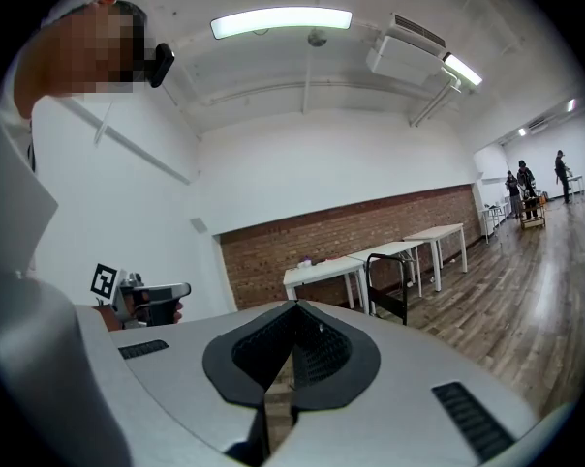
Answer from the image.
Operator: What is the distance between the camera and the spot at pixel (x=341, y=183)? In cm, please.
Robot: In this image, the depth of the spot at pixel (x=341, y=183) is roughly 182 centimetres.
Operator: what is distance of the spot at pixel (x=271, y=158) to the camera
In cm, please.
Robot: The distance between the lens and the spot at pixel (x=271, y=158) is 183 centimetres.
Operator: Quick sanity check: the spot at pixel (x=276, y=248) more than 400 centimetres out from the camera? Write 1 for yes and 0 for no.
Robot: 0
